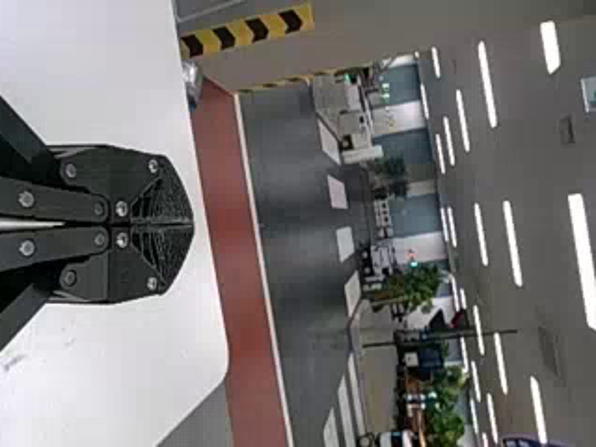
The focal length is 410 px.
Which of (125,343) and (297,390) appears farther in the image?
(297,390)

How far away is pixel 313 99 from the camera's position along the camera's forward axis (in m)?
6.722

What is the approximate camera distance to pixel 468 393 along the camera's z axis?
10.559 m

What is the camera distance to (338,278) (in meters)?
6.281

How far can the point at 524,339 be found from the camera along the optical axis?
19.513 feet

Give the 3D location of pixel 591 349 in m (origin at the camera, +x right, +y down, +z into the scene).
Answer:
(2.849, 1.223, 3.695)

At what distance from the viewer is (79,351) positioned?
350 millimetres

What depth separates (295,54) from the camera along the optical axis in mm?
2478

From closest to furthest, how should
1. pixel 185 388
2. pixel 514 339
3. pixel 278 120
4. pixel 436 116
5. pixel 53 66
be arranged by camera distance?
1. pixel 53 66
2. pixel 185 388
3. pixel 278 120
4. pixel 514 339
5. pixel 436 116

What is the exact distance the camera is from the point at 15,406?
0.293 m

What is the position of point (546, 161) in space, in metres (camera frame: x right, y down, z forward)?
(2.664, -0.670, 4.117)

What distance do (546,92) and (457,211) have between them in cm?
565.5

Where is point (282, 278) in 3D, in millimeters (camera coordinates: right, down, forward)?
(-139, 513, 3813)

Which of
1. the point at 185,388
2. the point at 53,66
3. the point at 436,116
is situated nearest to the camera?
the point at 53,66

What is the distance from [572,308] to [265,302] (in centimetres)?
321.3

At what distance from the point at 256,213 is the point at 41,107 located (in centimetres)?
301.7

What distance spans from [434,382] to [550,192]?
8335mm

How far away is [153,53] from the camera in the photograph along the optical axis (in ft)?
1.778

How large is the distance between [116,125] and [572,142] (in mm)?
4014

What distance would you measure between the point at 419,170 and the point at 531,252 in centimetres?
528.5

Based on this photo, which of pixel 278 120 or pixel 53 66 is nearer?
pixel 53 66

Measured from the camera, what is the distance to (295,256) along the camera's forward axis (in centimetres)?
432.2

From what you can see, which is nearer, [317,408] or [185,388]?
[185,388]
